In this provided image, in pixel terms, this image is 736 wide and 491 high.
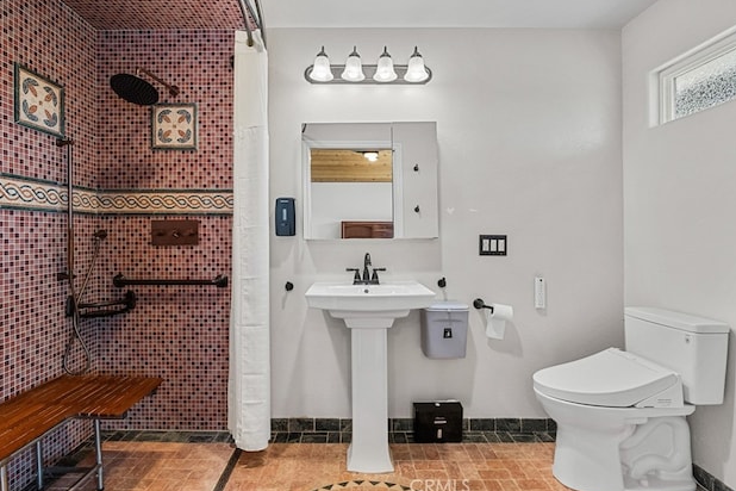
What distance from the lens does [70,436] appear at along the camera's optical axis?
2197 millimetres

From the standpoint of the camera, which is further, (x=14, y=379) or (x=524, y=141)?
(x=524, y=141)

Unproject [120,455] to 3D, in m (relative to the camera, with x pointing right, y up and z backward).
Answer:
(-1.30, -1.11, -2.19)

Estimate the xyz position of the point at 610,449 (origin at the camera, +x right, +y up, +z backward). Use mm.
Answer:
(1081, -911, -1832)

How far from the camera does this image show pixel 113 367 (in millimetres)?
2423

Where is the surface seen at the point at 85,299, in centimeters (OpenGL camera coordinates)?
(-156, -30, -229)

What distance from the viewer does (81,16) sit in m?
2.24

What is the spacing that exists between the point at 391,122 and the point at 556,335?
1600mm

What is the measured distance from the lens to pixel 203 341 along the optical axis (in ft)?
7.94

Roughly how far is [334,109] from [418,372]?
1.63 m

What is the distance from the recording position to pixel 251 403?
6.86 feet

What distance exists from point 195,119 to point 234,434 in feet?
5.76

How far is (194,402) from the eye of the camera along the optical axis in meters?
2.43

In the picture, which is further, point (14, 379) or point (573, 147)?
point (573, 147)

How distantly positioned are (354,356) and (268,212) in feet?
2.92

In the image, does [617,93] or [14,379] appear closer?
[14,379]

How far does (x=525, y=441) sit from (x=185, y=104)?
2.76 m

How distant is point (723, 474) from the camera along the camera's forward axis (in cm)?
180

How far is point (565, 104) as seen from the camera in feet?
7.97

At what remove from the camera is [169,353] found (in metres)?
2.42

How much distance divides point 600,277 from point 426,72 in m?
1.58
